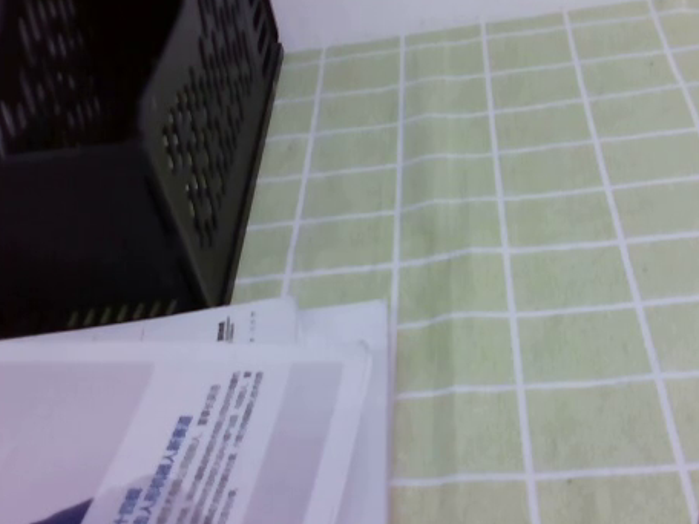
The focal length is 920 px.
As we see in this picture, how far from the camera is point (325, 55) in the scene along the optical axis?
54.6 centimetres

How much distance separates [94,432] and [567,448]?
14.9 centimetres

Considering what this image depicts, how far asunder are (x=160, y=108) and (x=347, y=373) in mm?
113

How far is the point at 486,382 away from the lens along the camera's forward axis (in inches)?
12.84

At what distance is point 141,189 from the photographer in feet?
1.041

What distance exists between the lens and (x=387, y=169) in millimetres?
444

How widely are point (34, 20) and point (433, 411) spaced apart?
0.283m

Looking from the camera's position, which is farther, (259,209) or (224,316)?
(259,209)

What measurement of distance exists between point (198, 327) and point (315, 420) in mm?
70

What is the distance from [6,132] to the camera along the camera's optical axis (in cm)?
42.0

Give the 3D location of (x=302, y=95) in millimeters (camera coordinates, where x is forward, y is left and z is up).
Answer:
(515, 25, 91)

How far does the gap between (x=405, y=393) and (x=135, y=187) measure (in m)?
0.117

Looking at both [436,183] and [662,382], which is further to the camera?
[436,183]

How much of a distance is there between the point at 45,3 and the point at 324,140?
150mm

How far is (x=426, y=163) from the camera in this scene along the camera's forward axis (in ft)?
1.450

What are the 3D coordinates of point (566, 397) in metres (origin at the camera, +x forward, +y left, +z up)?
(0.315, -0.075, -0.047)

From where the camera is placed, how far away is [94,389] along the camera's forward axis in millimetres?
287

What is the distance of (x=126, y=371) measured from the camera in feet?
0.957

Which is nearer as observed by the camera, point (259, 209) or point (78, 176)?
point (78, 176)

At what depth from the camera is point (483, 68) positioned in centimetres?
50.2

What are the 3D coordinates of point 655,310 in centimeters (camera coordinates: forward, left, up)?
(34.1, -11.4, -1.8)
